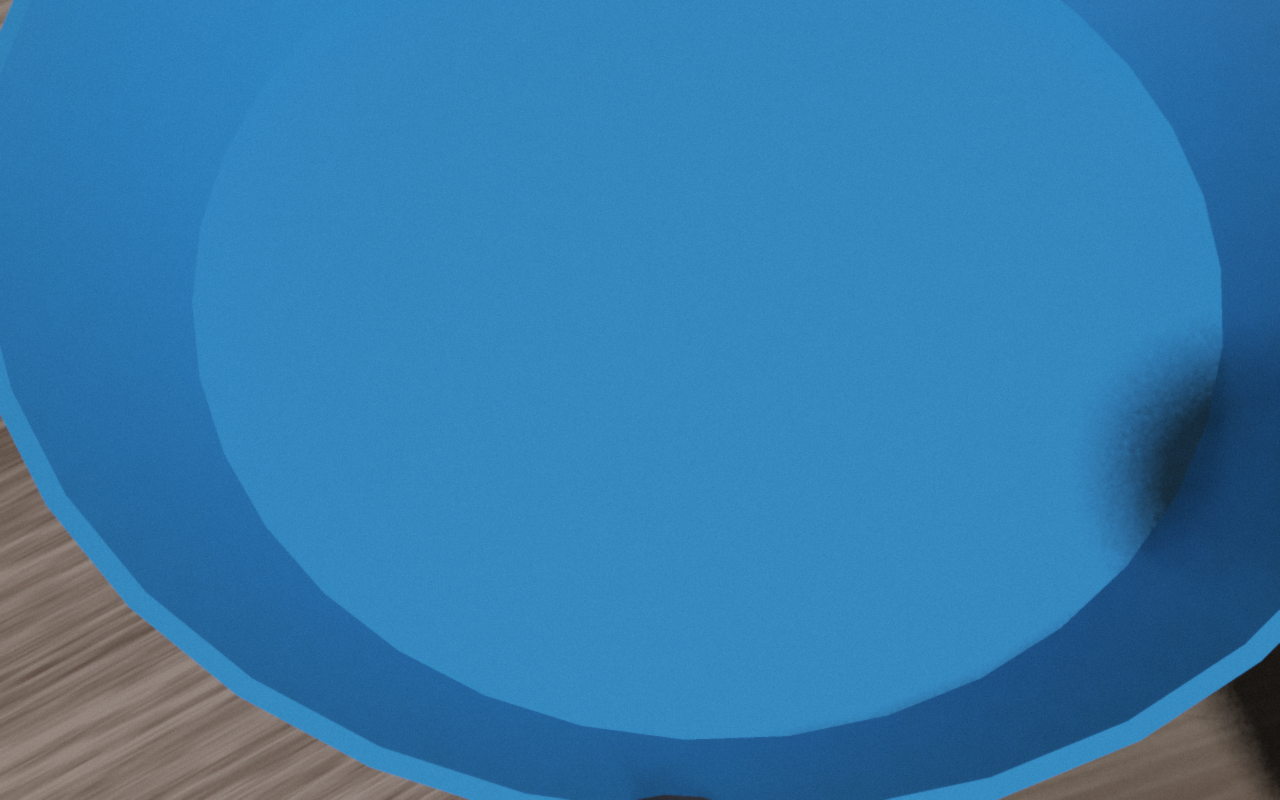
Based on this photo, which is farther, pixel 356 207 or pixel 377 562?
pixel 356 207

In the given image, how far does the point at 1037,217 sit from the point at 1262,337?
0.046 meters

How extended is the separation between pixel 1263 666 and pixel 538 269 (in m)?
0.141

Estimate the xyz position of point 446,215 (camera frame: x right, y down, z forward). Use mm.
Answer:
(-36, -34, 324)

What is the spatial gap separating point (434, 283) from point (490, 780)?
11.3 cm

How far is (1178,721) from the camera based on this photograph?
280 mm

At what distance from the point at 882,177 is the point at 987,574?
0.082 meters

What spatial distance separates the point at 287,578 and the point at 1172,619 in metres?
0.137

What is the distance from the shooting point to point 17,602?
0.293m

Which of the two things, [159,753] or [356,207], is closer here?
[159,753]

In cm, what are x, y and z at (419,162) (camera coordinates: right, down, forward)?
(-4.1, -4.5, 33.1)

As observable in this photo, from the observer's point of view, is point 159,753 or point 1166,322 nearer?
point 159,753

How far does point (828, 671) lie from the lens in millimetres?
280

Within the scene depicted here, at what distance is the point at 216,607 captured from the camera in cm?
25.3

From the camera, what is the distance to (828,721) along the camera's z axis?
10.86 inches

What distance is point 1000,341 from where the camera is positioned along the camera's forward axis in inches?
12.21

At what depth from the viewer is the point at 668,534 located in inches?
11.50

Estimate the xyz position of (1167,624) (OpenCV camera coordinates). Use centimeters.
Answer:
(7.8, 3.3, 25.9)

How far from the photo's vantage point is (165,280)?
12.24 inches

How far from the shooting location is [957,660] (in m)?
0.281

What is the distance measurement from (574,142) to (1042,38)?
0.095 meters
